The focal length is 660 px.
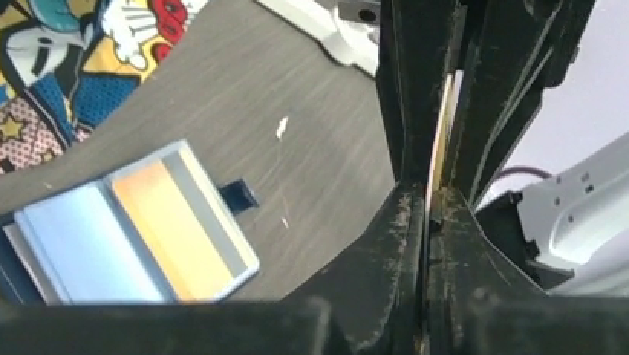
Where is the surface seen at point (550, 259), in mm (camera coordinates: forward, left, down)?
(503, -185, 65)

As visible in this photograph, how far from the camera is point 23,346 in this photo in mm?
36

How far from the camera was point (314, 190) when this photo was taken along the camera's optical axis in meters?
0.566

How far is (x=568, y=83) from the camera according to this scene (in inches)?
30.52

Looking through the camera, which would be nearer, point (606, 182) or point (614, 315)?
point (614, 315)

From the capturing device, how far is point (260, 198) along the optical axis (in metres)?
0.509

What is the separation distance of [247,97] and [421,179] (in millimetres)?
398

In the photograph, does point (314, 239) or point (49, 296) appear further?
point (314, 239)

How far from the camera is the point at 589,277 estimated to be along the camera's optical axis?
82.4cm

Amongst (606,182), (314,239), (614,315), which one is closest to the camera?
(614,315)

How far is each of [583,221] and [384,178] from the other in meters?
0.237

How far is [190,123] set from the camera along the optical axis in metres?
0.484

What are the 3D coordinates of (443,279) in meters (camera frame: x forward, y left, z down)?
(0.087, -0.017, 0.013)

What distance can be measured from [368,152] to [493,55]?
0.518 meters

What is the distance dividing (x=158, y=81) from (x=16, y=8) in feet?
0.426

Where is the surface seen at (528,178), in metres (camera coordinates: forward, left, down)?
(0.834, -0.279, 0.002)

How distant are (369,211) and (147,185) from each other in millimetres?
261

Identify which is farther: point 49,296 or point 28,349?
point 49,296

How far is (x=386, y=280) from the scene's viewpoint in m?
0.087

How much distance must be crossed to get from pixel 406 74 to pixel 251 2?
48.0 centimetres

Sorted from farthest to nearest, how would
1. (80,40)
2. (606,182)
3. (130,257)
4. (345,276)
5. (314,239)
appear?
(314,239), (606,182), (130,257), (80,40), (345,276)

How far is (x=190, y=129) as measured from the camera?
48.2 cm

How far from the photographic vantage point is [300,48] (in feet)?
2.119
